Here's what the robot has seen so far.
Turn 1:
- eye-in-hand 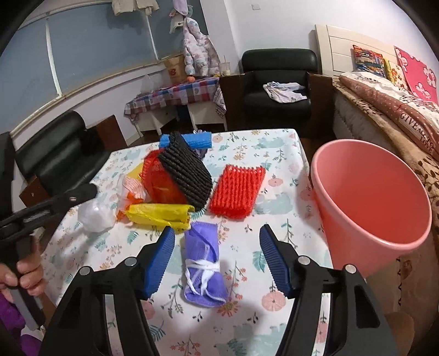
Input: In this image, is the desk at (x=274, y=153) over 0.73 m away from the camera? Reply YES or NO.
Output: NO
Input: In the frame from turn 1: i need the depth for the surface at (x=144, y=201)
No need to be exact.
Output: 0.24 m
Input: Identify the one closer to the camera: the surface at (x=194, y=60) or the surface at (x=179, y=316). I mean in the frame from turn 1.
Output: the surface at (x=179, y=316)
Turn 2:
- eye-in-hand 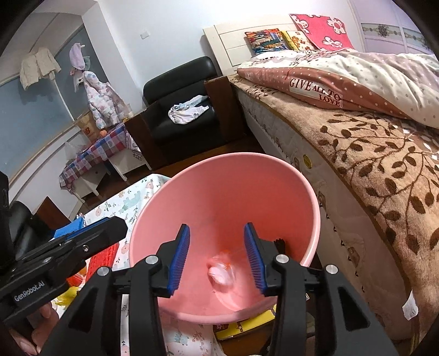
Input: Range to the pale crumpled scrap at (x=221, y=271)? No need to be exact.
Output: 0.26 m
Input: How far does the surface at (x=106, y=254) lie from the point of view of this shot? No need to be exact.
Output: 0.21 m
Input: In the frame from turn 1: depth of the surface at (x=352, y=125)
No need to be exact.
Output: 0.65 m
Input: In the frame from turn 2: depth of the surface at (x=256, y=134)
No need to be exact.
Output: 1.02 m
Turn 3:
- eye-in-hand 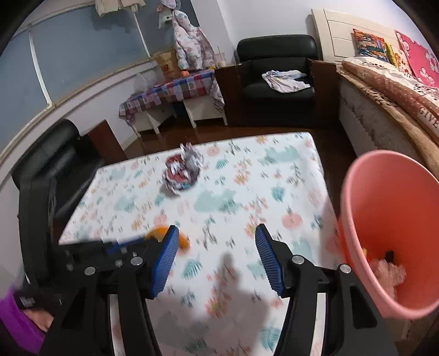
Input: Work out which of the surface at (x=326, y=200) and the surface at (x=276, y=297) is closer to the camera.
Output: the surface at (x=276, y=297)
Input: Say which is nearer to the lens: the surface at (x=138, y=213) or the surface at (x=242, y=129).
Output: the surface at (x=138, y=213)
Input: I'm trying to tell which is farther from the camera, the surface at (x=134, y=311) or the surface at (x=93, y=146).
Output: the surface at (x=93, y=146)
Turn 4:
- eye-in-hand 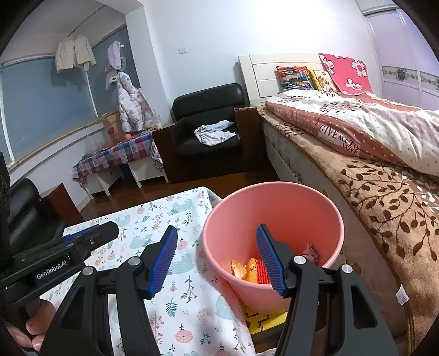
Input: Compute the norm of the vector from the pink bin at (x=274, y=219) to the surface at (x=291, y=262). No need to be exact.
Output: 0.29 m
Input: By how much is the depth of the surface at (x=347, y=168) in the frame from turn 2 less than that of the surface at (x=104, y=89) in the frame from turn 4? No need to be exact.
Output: 1.56 m
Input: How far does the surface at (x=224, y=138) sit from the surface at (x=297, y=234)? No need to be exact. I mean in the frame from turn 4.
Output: 1.10 m
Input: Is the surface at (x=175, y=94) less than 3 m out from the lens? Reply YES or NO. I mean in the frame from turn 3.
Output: YES
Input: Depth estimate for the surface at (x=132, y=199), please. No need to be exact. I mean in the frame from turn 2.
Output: 0.33 m
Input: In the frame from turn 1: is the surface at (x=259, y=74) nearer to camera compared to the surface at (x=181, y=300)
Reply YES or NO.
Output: NO
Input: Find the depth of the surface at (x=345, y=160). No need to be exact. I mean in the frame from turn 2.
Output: 0.21 m
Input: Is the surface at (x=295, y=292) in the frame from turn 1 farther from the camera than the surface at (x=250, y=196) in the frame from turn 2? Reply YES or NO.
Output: NO
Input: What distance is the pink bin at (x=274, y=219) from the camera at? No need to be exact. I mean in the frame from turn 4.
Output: 0.35 m
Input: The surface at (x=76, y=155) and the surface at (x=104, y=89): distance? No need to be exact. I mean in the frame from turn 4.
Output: 1.06 m
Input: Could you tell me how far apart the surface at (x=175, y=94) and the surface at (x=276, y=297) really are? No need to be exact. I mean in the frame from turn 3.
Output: 1.61 m
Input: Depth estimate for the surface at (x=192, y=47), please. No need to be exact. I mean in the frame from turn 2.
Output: 1.35 m
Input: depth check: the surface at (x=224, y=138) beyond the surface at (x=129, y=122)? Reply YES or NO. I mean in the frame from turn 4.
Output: NO
